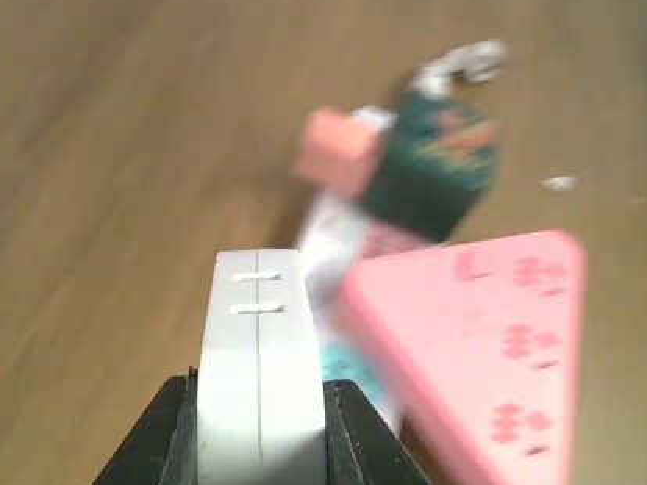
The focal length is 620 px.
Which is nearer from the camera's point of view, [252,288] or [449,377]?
[252,288]

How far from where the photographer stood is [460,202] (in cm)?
32.5

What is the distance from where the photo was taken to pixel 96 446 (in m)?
0.297

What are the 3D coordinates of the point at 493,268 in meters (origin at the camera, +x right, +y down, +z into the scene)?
(0.086, 0.013, 0.328)

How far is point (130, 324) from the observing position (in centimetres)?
33.1

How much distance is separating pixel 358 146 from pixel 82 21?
0.835 ft

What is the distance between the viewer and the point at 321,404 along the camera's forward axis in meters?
0.078

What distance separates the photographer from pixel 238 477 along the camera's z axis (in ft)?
0.251

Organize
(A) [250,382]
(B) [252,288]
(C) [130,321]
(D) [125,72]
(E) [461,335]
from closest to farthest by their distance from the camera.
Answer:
(A) [250,382] → (B) [252,288] → (E) [461,335] → (C) [130,321] → (D) [125,72]

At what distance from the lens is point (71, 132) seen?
15.15 inches

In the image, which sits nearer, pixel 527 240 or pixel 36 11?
pixel 527 240

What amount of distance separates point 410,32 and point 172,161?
0.791ft

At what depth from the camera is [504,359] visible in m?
0.303

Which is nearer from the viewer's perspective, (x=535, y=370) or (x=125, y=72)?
(x=535, y=370)

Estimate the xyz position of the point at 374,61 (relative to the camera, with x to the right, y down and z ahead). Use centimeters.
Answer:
(4.0, -14.2, 48.1)

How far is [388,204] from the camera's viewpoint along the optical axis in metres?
0.342

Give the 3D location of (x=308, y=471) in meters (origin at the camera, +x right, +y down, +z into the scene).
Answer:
(-0.002, 0.028, 0.077)

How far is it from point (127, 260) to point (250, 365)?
0.288m

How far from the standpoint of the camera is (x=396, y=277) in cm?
31.2

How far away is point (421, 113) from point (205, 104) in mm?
165

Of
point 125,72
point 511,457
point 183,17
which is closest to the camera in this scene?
point 511,457

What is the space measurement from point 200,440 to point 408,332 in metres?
0.229

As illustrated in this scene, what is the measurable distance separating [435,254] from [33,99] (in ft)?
0.923
